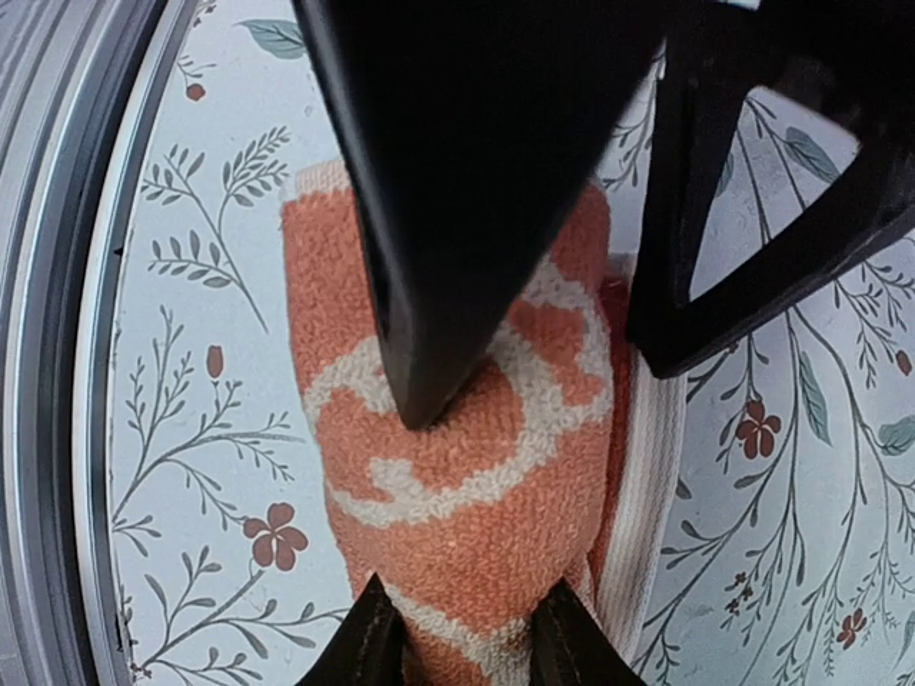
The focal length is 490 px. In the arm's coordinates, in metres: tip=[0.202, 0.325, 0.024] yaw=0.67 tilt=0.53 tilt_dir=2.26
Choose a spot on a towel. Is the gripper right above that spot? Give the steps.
Towel: pixel (493, 503)
Where the gripper would land: (466, 588)
Offset right in the image ≈ 0.005 m
Offset up in the image ≈ 0.026 m
Image right, in the arm's axes = (cos(yaw), sin(yaw)) = (cos(0.67), sin(0.67)) = (0.784, 0.621)
Image up, in the arm's axes = (-sin(yaw), cos(yaw)) = (-0.621, 0.784)
Move = offset right × image right + offset up × image up = 0.005 × (0.784, 0.621) + 0.026 × (-0.621, 0.784) = (-0.012, 0.023) m
Target = tip + move = (0.202, 0.325) + (-0.012, 0.023) = (0.190, 0.348) m
Distance to move = √((-0.012)² + 0.023²) = 0.026 m
Lined up (within 0.02 m)? 0.026 ≥ 0.02, so no
